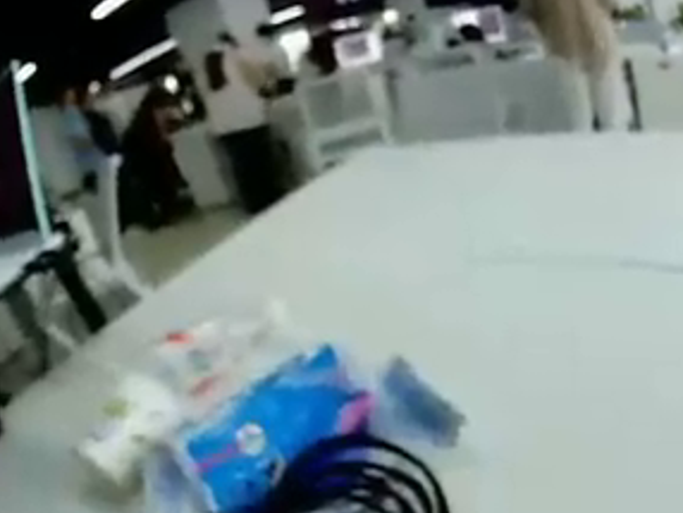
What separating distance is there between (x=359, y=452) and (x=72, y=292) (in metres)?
0.621

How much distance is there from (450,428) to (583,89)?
9.232 feet

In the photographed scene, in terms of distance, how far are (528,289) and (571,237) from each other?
0.127m

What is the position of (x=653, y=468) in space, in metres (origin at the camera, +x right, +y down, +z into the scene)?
(0.193, 0.113, 0.242)

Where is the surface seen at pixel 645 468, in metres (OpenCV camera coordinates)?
(0.188, 0.113, 0.244)

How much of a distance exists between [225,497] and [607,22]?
2.946m

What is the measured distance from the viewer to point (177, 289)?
0.707 metres

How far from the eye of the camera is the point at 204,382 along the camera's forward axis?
40.8cm

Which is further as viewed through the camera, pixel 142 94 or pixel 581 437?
pixel 142 94

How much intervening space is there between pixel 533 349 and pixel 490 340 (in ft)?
0.131

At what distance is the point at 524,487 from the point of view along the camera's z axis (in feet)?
0.854

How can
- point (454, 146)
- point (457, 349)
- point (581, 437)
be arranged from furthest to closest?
point (454, 146) → point (457, 349) → point (581, 437)

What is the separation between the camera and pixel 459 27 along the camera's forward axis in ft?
9.903

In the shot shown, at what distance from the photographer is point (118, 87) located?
427.4 cm

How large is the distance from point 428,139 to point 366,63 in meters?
2.704

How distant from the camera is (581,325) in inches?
15.43

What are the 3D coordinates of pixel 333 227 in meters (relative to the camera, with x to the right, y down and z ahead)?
(-0.012, -0.044, 0.774)

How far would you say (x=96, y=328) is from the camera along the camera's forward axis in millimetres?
760

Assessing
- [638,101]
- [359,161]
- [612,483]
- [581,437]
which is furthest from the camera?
[638,101]

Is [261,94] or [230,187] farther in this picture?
[230,187]

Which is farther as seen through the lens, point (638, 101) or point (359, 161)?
point (638, 101)

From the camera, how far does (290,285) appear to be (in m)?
0.613

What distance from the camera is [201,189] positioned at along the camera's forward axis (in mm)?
4218
